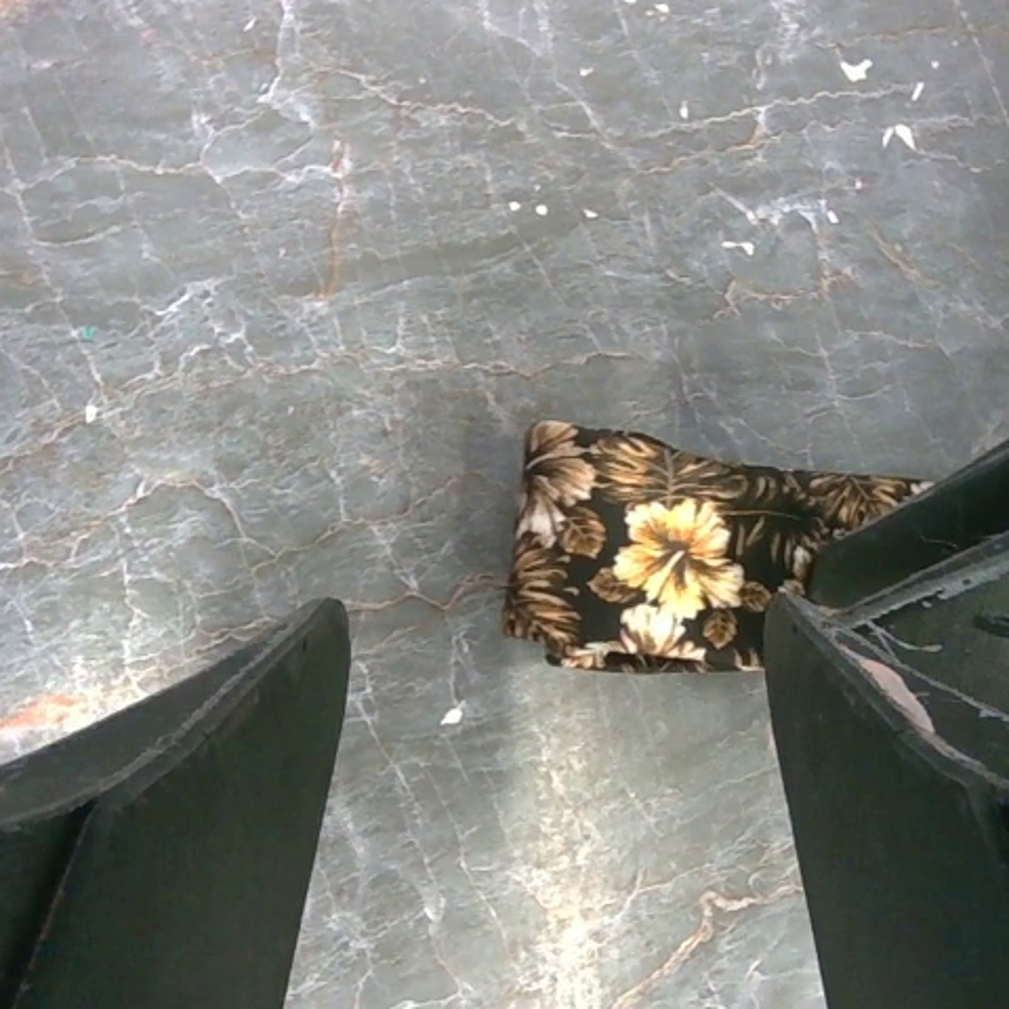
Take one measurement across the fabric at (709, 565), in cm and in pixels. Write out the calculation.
Real size ~ 4.4 cm
Edge pixels: (694, 669), (725, 465)
Size in the image = sqrt((725 - 694)**2 + (669 - 465)**2) = 206 px
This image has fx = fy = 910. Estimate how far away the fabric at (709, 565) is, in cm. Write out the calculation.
Distance from the camera = focal length * real size / size in the image = 910 * 4.4 / 206 = 19.4 cm
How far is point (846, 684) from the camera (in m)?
0.10
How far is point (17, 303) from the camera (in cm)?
20.0
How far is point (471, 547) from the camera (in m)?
0.22
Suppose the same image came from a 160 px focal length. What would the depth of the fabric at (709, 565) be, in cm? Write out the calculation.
Distance from the camera = focal length * real size / size in the image = 160 * 4.4 / 206 = 3.4 cm
